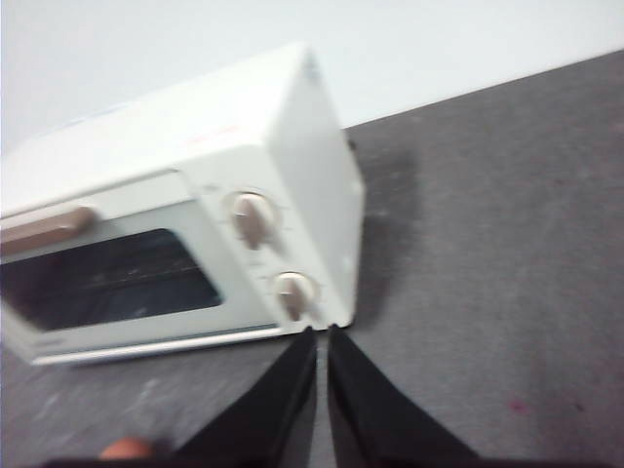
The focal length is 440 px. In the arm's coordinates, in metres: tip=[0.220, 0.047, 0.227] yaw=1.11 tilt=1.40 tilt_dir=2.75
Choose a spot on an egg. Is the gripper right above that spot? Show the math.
Egg: at (126, 450)
Going straight down, the gripper lands: below the image
Gap right in the image ≈ -0.219 m
Gap up in the image ≈ 0.106 m
Image right, in the arm's axes = (cos(yaw), sin(yaw)) = (cos(1.11), sin(1.11)) = (0.445, 0.896)
Image up, in the arm's axes = (-sin(yaw), cos(yaw)) = (-0.896, 0.445)
Move = gap right · image right + gap up · image up = -0.219 · (0.445, 0.896) + 0.106 · (-0.896, 0.445) = (-0.192, -0.149) m
New position = tip + move = (0.220, 0.047) + (-0.192, -0.149) = (0.028, -0.102) m
Distance to move = √((-0.192)² + (-0.149)²) = 0.243 m
Lined up (within 0.02 m)? 0.243 ≥ 0.02, so no
